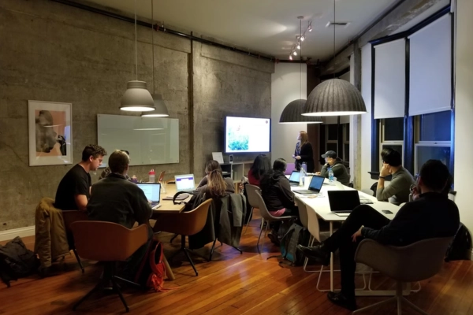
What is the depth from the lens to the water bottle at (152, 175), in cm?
522.1
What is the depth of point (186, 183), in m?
4.863
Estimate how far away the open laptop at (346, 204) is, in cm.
345.9
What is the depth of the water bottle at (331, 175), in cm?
570.3
